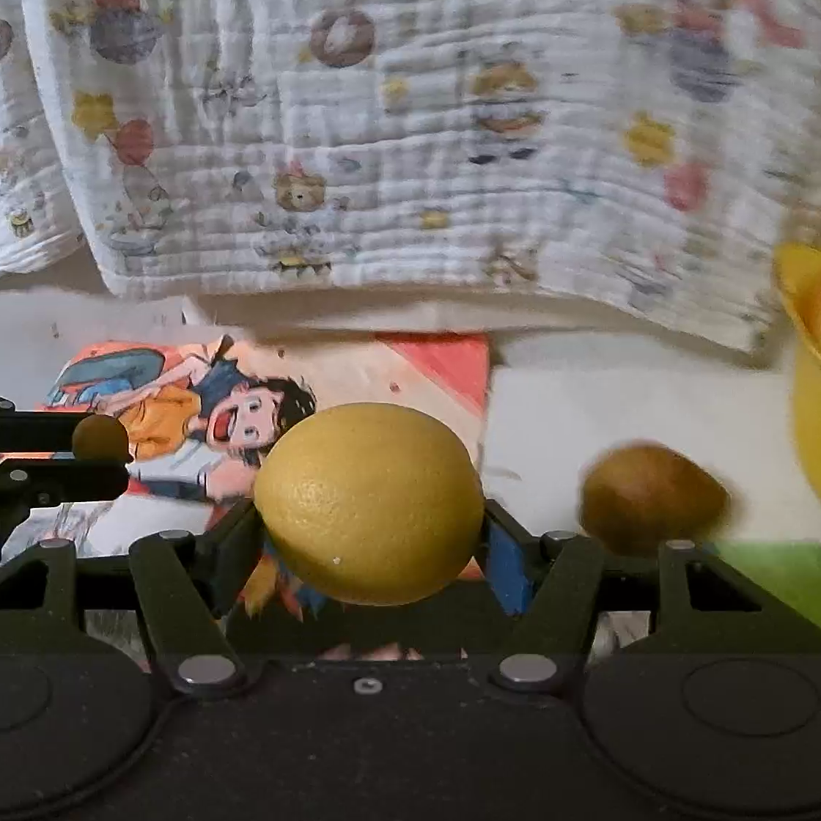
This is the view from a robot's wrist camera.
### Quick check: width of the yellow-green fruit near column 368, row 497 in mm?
50 mm

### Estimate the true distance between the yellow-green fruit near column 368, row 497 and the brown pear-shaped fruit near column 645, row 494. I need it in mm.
150 mm

